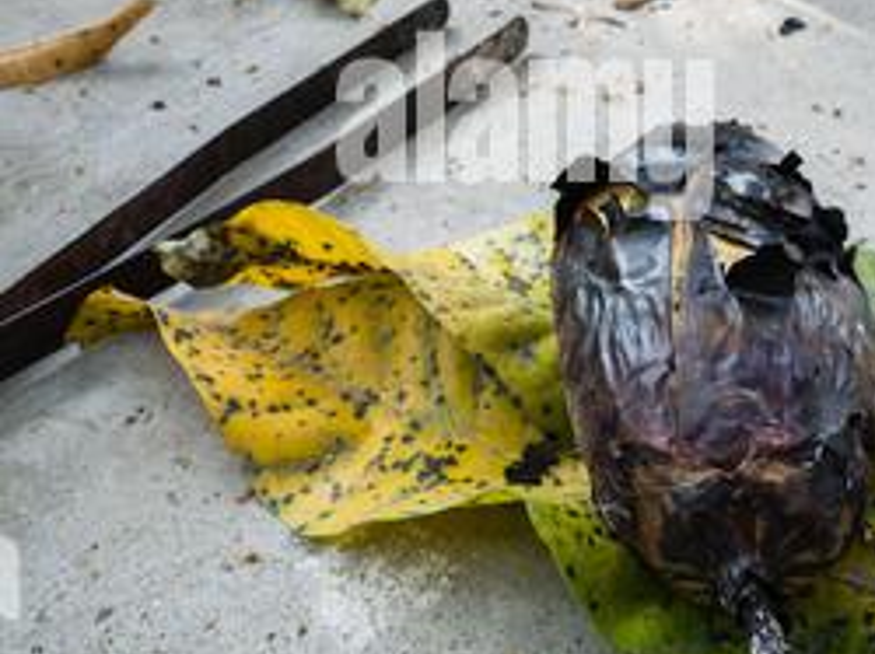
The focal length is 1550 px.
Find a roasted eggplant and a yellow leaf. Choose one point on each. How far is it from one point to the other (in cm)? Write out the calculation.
Roasted eggplant: at (715, 375), depth ≈ 35.2 cm
Yellow leaf: at (372, 368), depth ≈ 45.0 cm
Gap in the image plane ≈ 8.8 cm
Depth gap = 45.0 − 35.2 = 9.8 cm
Straight-line distance = √(gap in the image plane² + depth gap²) = √(8.8² + 9.8²) = 13.2 cm
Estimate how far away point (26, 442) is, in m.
0.477
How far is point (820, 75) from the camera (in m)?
0.611
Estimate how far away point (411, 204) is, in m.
0.564
